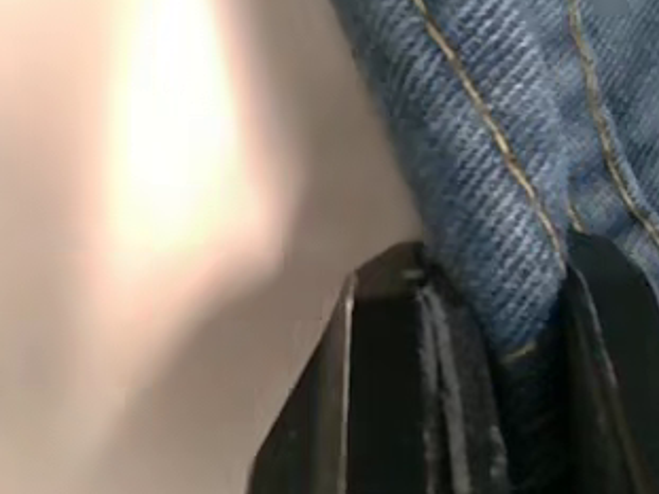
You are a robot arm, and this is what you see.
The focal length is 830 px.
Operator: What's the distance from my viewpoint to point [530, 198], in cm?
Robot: Around 7.2 centimeters.
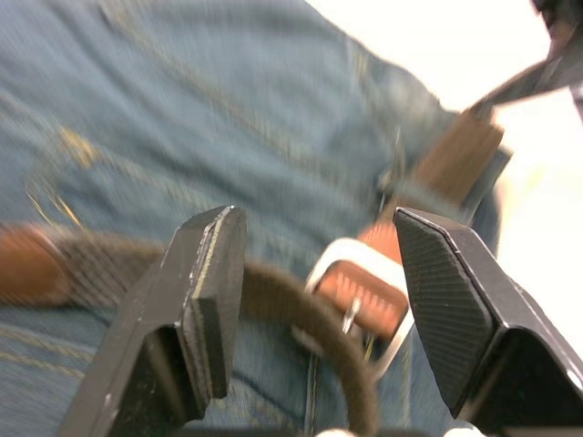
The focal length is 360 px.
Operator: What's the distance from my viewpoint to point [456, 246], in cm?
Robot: Around 7.0 centimeters.
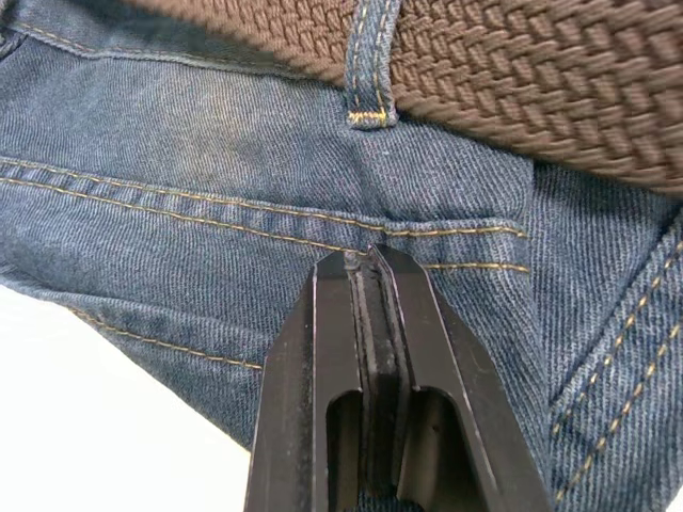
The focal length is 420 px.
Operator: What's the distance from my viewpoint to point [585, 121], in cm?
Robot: Around 8.0 centimeters.
